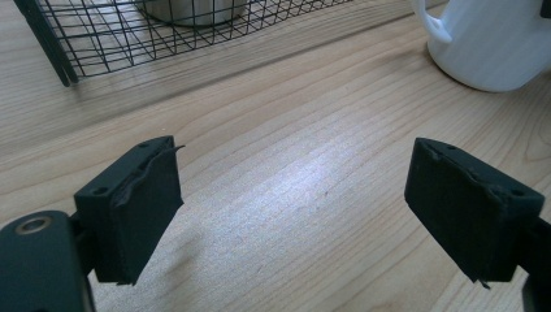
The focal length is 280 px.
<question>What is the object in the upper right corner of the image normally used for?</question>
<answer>It is normally used for holding liquids such as beverages.</answer>
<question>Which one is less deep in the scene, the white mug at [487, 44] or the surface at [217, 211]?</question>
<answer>the surface at [217, 211]</answer>
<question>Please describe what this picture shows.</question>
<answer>The picture shows two dark gripper fingers above a light wood-grain surface, with a white, handled vessel at the upper right and a dark wire mesh basket containing a metallic cylindrical object at the upper left.</answer>
